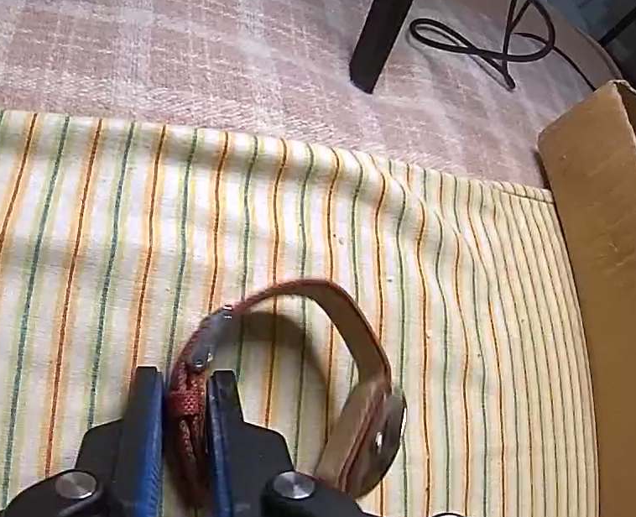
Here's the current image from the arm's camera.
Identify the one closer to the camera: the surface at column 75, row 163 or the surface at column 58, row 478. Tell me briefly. The surface at column 58, row 478.
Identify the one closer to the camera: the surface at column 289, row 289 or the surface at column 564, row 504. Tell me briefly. The surface at column 289, row 289.
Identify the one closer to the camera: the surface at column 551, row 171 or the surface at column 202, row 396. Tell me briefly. The surface at column 202, row 396.
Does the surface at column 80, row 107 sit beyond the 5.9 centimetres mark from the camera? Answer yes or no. yes
